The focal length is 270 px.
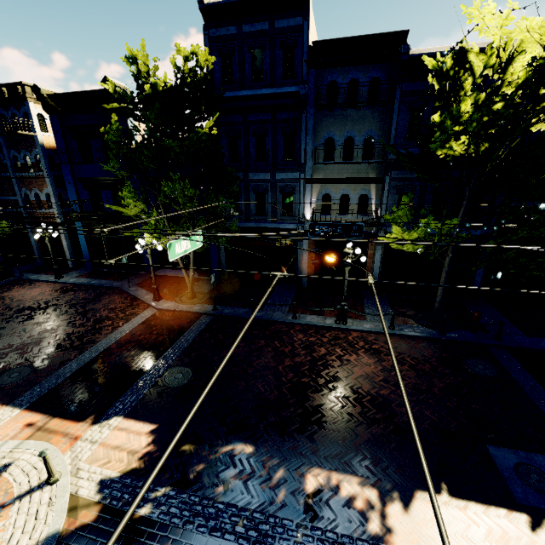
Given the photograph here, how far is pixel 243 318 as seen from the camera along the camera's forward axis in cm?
1306

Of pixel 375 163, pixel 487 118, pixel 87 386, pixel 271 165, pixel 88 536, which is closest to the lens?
pixel 88 536

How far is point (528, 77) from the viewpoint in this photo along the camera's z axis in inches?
255

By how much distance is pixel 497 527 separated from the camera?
17.4ft

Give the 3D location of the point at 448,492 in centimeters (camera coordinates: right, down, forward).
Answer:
(380, 475, 588)

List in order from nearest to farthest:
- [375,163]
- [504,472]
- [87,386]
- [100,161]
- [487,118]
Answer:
[504,472] < [487,118] < [87,386] < [375,163] < [100,161]

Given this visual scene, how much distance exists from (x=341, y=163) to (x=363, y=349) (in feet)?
28.3

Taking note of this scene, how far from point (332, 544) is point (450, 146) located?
36.2ft

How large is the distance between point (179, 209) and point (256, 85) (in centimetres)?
755

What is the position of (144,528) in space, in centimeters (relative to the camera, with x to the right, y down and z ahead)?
(-251, 500, 533)

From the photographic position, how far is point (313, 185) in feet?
49.3

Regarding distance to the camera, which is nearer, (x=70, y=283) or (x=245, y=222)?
(x=245, y=222)

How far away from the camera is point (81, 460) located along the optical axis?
6625 mm

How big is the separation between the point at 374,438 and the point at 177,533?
4892 millimetres

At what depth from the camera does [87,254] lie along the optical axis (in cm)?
1958

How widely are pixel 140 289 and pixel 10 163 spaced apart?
13.7 m

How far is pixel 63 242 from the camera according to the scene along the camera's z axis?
2011 cm

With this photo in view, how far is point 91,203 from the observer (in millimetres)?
16812

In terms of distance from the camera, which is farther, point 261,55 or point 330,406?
point 261,55

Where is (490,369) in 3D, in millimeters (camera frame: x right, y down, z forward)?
(7671, 3394, 9570)

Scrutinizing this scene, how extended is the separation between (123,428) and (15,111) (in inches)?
861

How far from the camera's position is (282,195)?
1555cm

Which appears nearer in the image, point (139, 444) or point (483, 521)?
point (483, 521)
